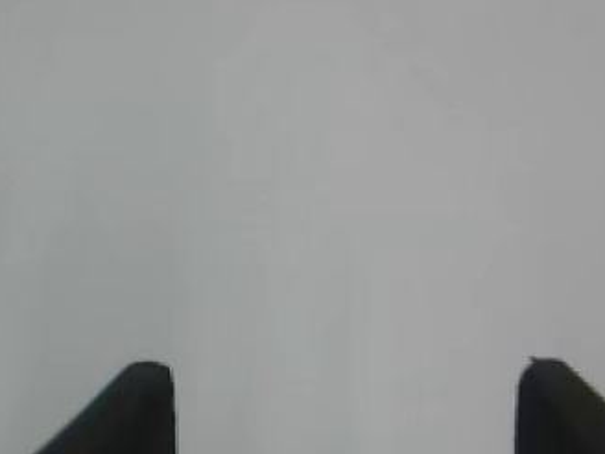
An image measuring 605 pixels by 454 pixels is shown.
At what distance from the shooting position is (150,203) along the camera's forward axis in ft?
1.36

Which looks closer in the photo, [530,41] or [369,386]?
[369,386]

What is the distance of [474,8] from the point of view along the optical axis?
1.643 ft

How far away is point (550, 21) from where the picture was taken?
0.50m

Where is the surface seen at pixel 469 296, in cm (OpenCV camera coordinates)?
(7.2, 3.0, 39.1)

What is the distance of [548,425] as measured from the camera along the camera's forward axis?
102 mm

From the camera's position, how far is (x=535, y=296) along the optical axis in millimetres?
392

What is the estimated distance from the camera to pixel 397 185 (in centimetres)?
42.5

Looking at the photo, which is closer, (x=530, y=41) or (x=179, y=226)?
(x=179, y=226)

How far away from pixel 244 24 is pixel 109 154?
4.33 inches

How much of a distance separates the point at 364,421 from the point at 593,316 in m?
0.11

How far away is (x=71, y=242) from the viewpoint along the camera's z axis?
0.40m

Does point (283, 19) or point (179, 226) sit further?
point (283, 19)

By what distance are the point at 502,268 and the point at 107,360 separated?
6.81 inches

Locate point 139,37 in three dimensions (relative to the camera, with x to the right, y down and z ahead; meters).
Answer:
(-0.085, -0.099, 0.475)

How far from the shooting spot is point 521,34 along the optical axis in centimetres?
49.0

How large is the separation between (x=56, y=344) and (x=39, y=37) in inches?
7.10

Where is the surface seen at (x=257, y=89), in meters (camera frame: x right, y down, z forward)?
(-0.023, -0.070, 0.458)

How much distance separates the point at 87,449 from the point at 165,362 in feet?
0.91

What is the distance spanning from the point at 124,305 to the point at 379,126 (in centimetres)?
15.3

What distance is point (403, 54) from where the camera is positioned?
47.7 centimetres
